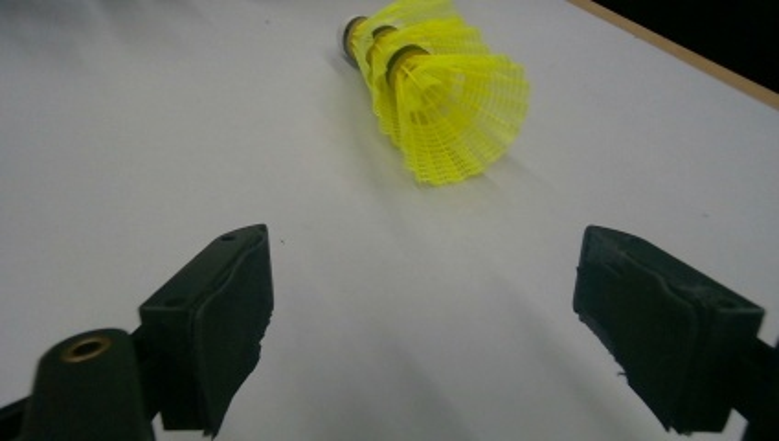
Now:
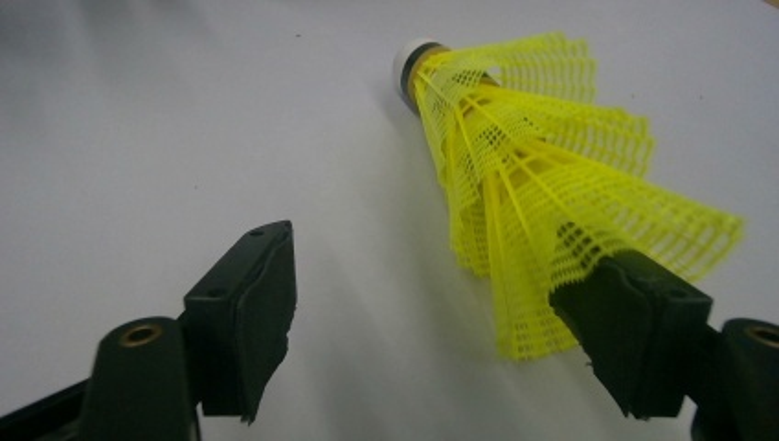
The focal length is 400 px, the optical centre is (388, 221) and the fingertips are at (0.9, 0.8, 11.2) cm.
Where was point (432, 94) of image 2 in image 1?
[364, 47]
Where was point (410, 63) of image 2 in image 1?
[347, 31]
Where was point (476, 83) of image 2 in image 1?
[390, 33]
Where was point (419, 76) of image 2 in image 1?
[354, 37]
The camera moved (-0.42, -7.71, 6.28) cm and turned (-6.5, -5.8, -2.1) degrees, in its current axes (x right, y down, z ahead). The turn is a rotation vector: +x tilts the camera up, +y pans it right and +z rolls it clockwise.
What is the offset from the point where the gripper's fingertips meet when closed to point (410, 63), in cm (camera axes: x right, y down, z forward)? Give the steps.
Match in image 1: (347, 31)
Lens distortion: small
With the camera's turn undone = (347, 31) rotated by (6.5, 5.8, 2.1) degrees = (395, -28)
Shift in y = -28 - 63 = -91 px
Pixels from centre = -28 - 221 = -249 px
Depth = (focal length × move down - pixels from centre × move ahead) / shift = (400 × (-7.71) - (-249) × 6.28) / (-91) = (-3084 - (-1563.72)) / (-91) = -1520.28 / (-91) = 16.7 cm
Right of the camera = (x - centre x) × depth / focal length = (410 - 388) × 16.7 / 400 = 0.9 cm
Down from the camera = (y - centre y) × depth / focal length = (63 - 221) × 16.7 / 400 = -6.6 cm
From the fingertips = (right, down, depth) - fingertips = (0.9, -6.6, 16.7) - (0.9, 0.8, 11.2) = (0.0, -7.4, 5.5) cm
Between the fingers? no
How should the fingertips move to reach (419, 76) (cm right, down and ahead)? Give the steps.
Match in image 1: (354, 37)
Lens distortion: small
With the camera's turn undone = (354, 37) rotated by (6.5, 5.8, 2.1) degrees = (402, -21)
Shift in y = -21 - 76 = -97 px
Pixels from centre = -21 - 221 = -242 px
Depth = (focal length × move down - pixels from centre × move ahead) / shift = (400 × (-7.71) - (-242) × 6.28) / (-97) = (-3084 - (-1519.76)) / (-97) = -1564.24 / (-97) = 16.1 cm
Right of the camera = (x - centre x) × depth / focal length = (419 - 388) × 16.1 / 400 = 1.2 cm
Down from the camera = (y - centre y) × depth / focal length = (76 - 221) × 16.1 / 400 = -5.8 cm
From the fingertips = (right, down, depth) - fingertips = (1.2, -5.8, 16.1) - (0.9, 0.8, 11.2) = (0.3, -6.6, 4.9) cm
Between the fingers? no
